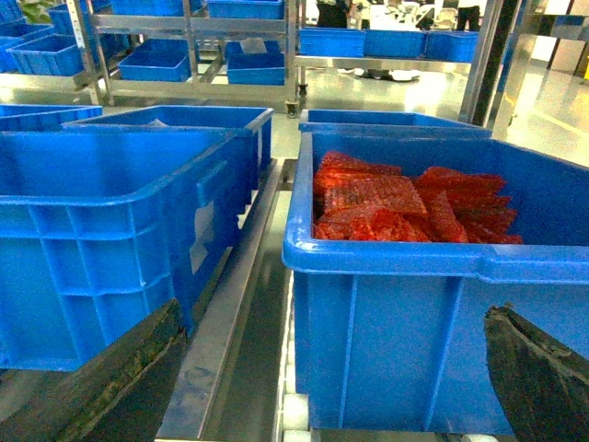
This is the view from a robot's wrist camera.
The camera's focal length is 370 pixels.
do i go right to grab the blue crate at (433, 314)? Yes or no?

yes

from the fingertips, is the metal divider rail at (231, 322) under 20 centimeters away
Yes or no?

no

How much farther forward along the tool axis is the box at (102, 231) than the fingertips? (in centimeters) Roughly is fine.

roughly 15 centimeters

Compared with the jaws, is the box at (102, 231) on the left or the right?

left

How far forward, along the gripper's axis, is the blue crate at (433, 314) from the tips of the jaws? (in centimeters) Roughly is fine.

roughly 10 centimeters

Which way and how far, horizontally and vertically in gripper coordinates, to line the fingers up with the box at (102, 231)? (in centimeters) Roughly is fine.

left: 16 centimeters, down: 7 centimeters

